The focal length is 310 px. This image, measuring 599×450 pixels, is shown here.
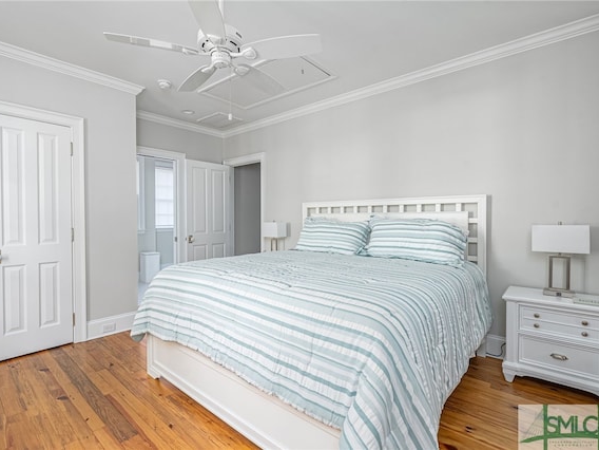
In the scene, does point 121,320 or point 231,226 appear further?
point 231,226

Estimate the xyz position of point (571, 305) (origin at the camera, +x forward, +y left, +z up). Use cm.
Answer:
(213, -180, -54)

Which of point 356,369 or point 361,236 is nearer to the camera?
point 356,369

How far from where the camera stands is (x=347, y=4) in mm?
2195

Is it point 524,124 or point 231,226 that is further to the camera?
point 231,226

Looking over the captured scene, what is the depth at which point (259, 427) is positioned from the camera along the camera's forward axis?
5.26 feet

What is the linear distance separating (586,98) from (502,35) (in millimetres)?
800

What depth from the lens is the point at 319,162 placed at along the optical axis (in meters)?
4.07

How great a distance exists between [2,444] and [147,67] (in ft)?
9.95

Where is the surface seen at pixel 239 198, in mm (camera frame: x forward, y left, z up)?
(5718, 1109, 496)

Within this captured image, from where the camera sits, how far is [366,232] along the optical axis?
3.20m

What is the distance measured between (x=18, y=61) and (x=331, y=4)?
2.77 m

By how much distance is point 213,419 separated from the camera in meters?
1.85

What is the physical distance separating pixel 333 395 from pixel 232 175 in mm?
4568

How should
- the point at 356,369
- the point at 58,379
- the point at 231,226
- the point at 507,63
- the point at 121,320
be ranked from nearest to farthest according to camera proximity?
the point at 356,369 → the point at 58,379 → the point at 507,63 → the point at 121,320 → the point at 231,226

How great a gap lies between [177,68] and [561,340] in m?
3.86

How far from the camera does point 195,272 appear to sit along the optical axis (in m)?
2.08

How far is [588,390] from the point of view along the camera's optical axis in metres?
2.12

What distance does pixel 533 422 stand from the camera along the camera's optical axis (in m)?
1.91

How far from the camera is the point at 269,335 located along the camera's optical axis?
1.49 metres

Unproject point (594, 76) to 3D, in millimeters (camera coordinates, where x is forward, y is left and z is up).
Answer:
(2432, -2220, 1118)

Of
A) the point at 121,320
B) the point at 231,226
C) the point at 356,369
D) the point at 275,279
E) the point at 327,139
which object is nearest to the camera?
the point at 356,369

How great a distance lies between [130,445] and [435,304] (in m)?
1.76
